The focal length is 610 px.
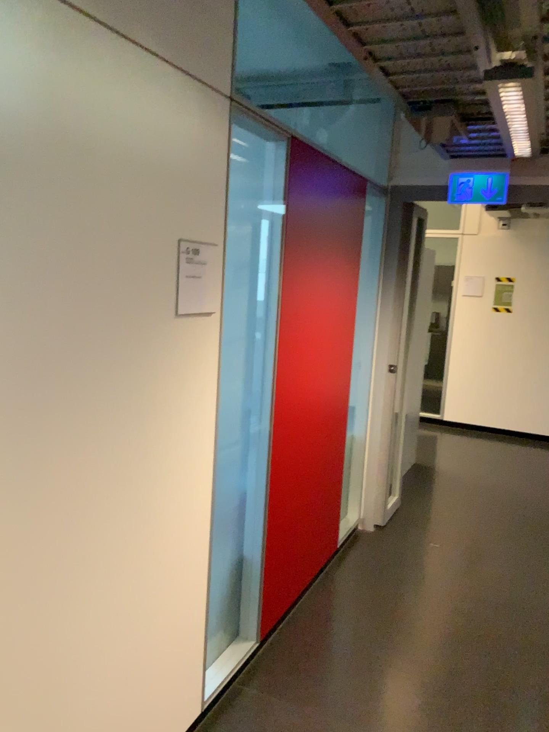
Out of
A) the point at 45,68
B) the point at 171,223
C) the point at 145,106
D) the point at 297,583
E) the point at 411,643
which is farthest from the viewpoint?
the point at 297,583

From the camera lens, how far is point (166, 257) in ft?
5.46

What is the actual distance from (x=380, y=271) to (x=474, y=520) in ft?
6.01

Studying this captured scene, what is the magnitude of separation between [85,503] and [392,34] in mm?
1521

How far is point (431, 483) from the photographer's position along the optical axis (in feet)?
15.9

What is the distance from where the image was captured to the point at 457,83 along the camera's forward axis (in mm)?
2137

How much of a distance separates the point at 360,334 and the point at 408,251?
2.65 feet

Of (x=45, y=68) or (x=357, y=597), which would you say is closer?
(x=45, y=68)

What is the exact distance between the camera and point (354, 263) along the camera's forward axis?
309 centimetres

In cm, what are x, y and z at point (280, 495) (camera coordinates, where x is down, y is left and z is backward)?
(59, -3, -266)

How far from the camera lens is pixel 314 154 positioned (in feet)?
8.79

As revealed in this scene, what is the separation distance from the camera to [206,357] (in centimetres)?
194

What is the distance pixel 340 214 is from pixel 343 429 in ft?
3.80

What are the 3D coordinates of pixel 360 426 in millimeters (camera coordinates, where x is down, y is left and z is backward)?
(415, -529, -3725)

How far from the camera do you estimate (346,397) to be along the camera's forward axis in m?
3.34

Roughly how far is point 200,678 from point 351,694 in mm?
673

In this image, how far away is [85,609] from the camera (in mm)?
1507

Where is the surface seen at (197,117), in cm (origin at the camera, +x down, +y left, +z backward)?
(-68, 22, -173)

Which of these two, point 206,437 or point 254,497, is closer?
point 206,437

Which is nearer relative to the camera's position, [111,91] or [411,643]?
[111,91]

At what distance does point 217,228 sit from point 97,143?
1.83ft

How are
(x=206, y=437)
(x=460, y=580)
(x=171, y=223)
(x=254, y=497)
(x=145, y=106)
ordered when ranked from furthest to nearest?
(x=460, y=580) > (x=254, y=497) > (x=206, y=437) > (x=171, y=223) > (x=145, y=106)

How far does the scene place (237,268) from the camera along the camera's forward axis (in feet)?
7.75
